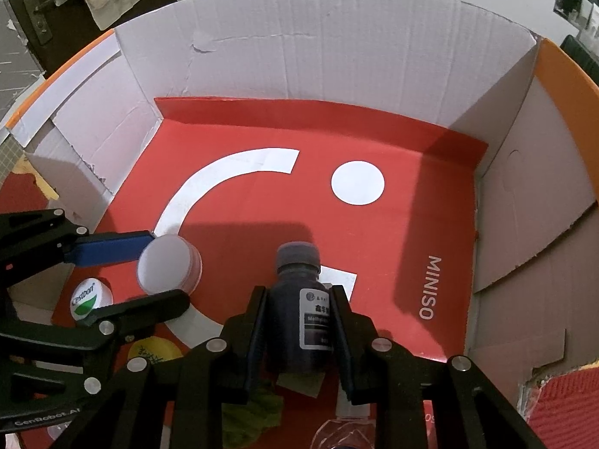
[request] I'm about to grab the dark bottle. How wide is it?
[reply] 2.5 cm
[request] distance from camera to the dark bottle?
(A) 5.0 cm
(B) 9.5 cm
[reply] B
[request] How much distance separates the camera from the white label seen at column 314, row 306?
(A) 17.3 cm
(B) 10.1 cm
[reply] B
